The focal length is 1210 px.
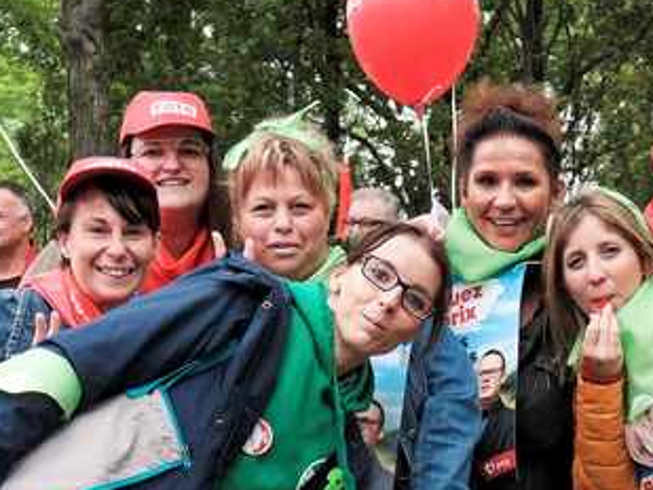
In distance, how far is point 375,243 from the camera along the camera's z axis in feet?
9.40

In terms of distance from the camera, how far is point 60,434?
2.44 metres

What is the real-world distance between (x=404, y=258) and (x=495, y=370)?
698 millimetres

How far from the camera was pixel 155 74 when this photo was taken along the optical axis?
1530cm

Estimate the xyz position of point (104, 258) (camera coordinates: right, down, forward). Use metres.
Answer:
(-0.55, 0.03, 3.11)

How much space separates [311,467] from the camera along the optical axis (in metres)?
2.67

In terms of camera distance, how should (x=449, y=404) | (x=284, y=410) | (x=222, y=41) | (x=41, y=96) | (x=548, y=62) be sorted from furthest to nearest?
(x=41, y=96), (x=548, y=62), (x=222, y=41), (x=449, y=404), (x=284, y=410)

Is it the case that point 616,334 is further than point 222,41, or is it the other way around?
point 222,41

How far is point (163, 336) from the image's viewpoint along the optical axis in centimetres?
251

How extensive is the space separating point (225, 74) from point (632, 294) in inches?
486

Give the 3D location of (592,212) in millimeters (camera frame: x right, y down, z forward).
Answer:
(709, -88, 3178)

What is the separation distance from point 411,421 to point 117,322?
1.02 metres

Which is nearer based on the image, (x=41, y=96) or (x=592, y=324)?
(x=592, y=324)

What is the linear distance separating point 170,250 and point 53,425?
1374mm

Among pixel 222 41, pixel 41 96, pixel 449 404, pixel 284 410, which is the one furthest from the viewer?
pixel 41 96

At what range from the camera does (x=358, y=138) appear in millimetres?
16673

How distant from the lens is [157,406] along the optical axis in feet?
8.19

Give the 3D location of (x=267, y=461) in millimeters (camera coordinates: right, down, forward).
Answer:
(-125, 463, 2614)

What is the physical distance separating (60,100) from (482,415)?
1795 cm

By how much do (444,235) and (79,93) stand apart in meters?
6.85

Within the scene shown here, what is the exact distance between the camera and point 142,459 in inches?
96.9

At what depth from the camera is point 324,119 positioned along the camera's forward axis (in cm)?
1545

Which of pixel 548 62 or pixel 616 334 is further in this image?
pixel 548 62
